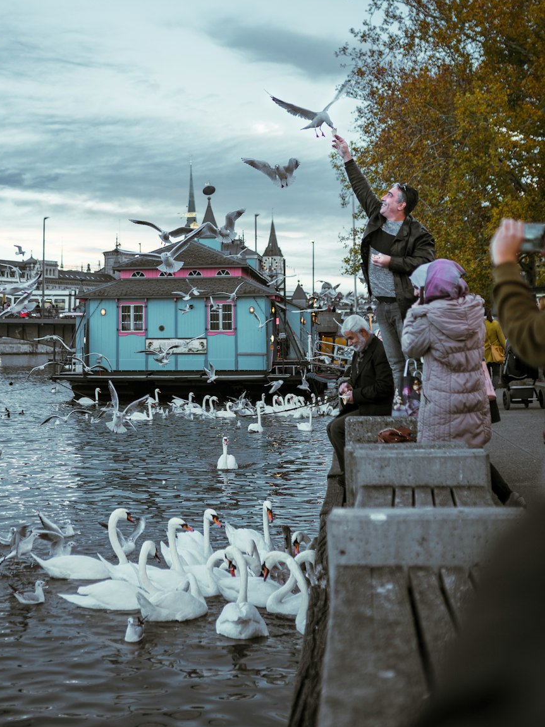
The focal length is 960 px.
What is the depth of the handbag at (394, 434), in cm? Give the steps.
Opposite edges: (377, 438), (415, 435)
Real size ~ 26.5 cm
Size in pixels = sqrt((415 - 377)**2 + (438 - 435)**2) = 38 px
Distance = focal length * real size / size in pixels = 960 * 26.5 / 38 = 669.5 cm
